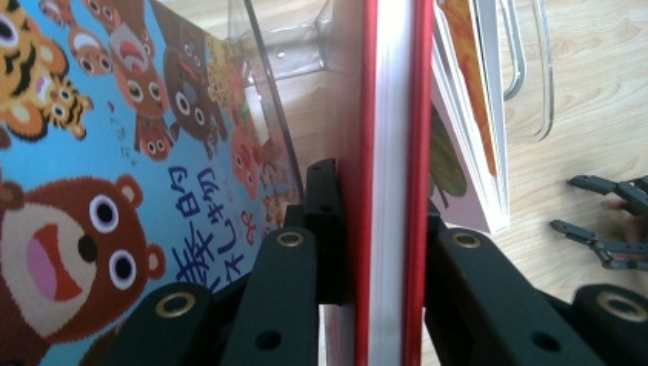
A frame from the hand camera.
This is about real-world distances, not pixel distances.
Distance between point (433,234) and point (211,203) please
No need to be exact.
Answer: 0.13 metres
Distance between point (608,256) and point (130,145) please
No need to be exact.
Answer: 0.46 metres
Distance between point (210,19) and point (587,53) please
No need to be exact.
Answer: 0.43 metres
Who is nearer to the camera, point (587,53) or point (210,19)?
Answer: point (210,19)
